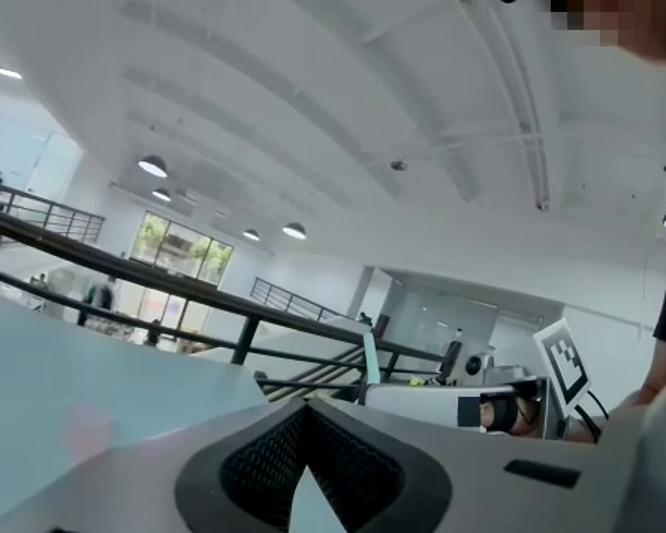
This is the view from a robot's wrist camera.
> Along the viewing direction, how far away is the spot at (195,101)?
Around 3.19 m.
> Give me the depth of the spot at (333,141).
Looks like 3.61 m.
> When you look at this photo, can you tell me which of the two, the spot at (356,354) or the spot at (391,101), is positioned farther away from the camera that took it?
That would be the spot at (356,354).
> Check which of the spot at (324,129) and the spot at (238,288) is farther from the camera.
It's the spot at (238,288).
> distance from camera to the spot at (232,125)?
Depth: 3.62 m.
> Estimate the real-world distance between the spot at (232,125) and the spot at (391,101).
Around 2.82 m, point to point.
